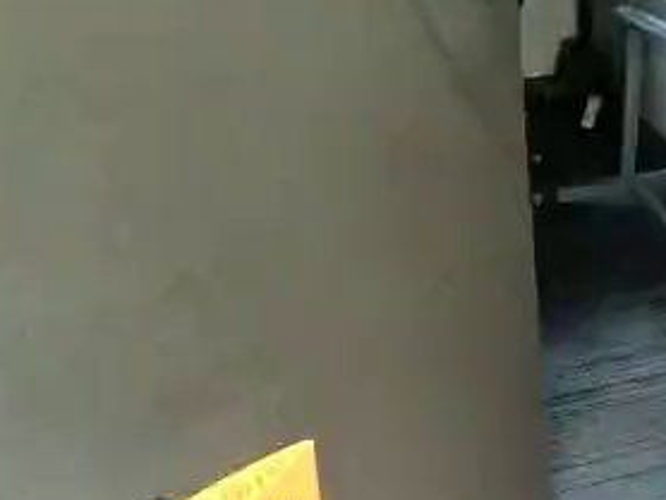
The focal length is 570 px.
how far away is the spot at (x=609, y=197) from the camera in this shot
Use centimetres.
It's about 200.1cm away.

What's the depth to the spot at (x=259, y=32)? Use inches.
Maybe 13.1in.

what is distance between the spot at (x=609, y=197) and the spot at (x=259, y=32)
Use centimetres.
197.0cm

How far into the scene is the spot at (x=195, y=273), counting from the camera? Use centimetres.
The camera is 32.1cm from the spot at (x=195, y=273).

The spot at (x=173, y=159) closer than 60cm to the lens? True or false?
true

